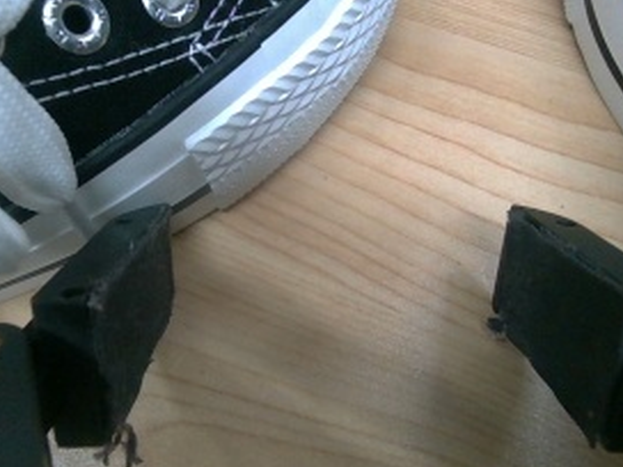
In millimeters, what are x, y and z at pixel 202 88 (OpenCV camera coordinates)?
(-20, -27, 92)

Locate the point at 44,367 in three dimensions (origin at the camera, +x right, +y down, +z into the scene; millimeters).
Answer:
(-33, 17, 60)

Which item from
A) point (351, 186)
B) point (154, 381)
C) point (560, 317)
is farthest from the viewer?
point (351, 186)

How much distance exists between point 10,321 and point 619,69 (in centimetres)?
14.8

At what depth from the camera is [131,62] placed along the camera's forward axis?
3.31 inches

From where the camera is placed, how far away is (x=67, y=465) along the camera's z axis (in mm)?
90

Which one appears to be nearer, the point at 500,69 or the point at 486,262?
the point at 486,262

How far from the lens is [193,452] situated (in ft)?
0.306

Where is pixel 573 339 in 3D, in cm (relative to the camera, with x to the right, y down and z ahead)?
(3.8, 1.6, 7.5)

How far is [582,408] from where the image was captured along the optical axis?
0.241 feet

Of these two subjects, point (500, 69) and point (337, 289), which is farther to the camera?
point (500, 69)

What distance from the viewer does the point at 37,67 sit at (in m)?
0.075

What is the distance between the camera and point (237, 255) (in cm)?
11.2

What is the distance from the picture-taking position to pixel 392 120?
0.131 m

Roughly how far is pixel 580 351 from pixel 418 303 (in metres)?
0.038

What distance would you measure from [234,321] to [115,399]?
0.042m

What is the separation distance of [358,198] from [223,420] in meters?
0.058

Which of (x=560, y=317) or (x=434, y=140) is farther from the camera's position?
(x=434, y=140)

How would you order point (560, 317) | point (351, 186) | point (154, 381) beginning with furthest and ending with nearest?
point (351, 186) > point (154, 381) > point (560, 317)

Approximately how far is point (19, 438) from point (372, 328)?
0.237 ft

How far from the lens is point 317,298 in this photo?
4.25 inches

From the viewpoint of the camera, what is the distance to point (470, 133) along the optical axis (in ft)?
0.426

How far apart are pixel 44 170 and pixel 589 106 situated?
13.3 cm
